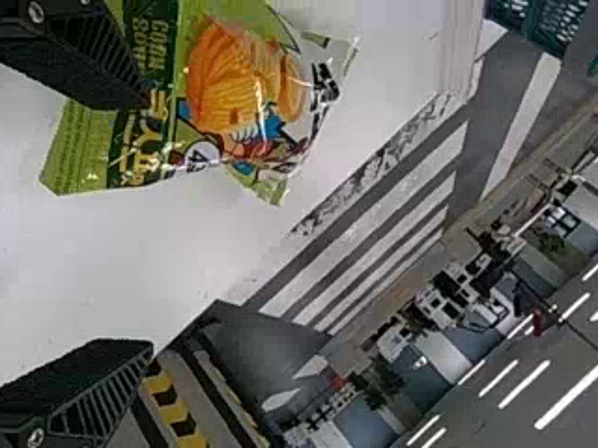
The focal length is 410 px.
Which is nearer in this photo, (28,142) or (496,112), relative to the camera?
(28,142)

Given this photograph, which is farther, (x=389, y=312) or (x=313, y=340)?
(x=389, y=312)

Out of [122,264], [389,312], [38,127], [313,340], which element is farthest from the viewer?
[389,312]

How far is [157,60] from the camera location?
8.22 inches

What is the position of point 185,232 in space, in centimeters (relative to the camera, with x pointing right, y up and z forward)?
(-12.3, -0.9, 44.2)

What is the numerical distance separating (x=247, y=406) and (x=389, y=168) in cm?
180.6

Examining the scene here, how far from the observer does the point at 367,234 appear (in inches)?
142.50

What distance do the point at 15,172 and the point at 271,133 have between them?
0.173m

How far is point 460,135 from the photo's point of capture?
335.2 centimetres

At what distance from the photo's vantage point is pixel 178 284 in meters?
0.512

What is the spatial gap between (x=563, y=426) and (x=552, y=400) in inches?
44.78

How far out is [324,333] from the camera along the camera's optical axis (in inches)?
220.41

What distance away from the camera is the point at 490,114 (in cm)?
347.6

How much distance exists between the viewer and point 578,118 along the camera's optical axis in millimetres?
6092

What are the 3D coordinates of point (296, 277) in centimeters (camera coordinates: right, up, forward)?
(-2.2, -41.9, 320.0)

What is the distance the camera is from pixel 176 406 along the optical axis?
7.161 ft

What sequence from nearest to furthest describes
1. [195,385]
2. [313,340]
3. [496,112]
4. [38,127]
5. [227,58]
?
[227,58]
[38,127]
[195,385]
[496,112]
[313,340]

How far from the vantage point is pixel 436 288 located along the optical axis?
891.4 cm

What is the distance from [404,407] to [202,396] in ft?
41.839

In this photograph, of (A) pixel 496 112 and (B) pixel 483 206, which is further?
(B) pixel 483 206

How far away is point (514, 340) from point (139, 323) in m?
13.429

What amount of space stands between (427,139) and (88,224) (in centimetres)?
285.6

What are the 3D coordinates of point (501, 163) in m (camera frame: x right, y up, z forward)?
(2.660, 0.798, 5.287)
